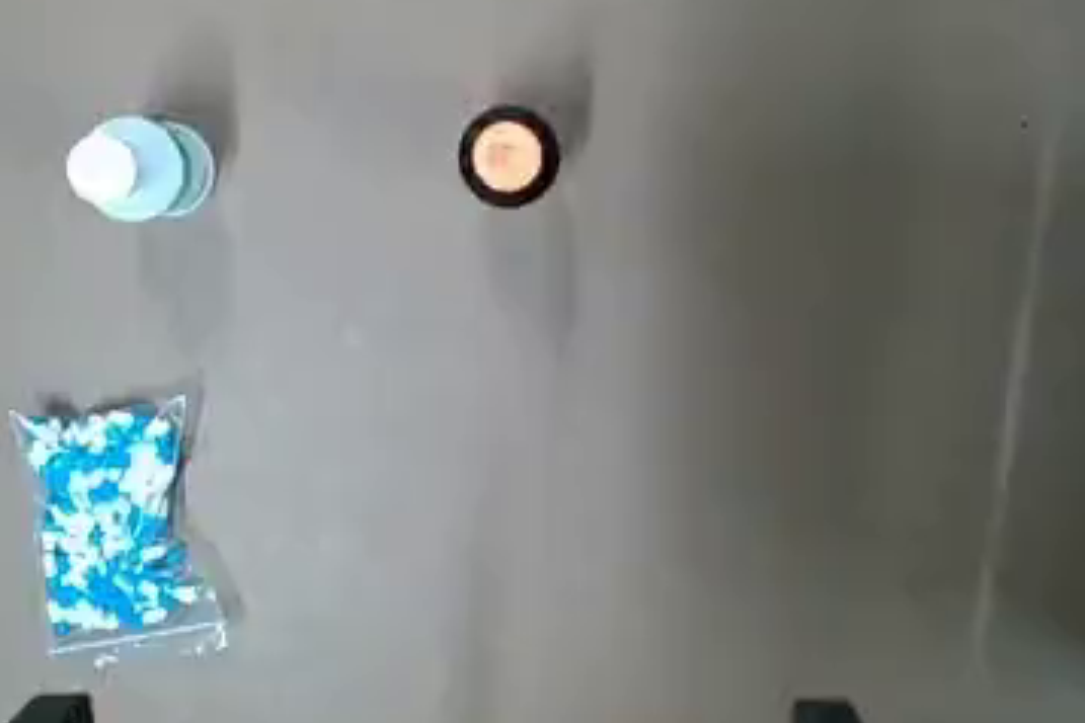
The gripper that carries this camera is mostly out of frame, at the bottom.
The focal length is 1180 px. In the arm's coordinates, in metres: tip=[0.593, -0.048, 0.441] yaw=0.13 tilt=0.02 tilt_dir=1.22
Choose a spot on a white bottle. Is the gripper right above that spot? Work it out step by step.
White bottle: pixel (147, 168)
Where the gripper would land: (503, 340)
Gap right in the picture ≈ -0.153 m
Gap up in the picture ≈ 0.084 m
Picture right, in the arm's axes = (cos(yaw), sin(yaw)) = (cos(0.13), sin(0.13)) = (0.992, 0.130)
Picture up, in the arm's axes = (-sin(yaw), cos(yaw)) = (-0.130, 0.992)
Move = gap right · picture right + gap up · picture up = -0.153 · (0.992, 0.130) + 0.084 · (-0.130, 0.992) = (-0.163, 0.063) m
New position = tip + move = (0.593, -0.048) + (-0.163, 0.063) = (0.430, 0.015) m
Distance to move = √((-0.163)² + 0.063²) = 0.175 m
Lined up (within 0.02 m)? 0.175 ≥ 0.02, so no
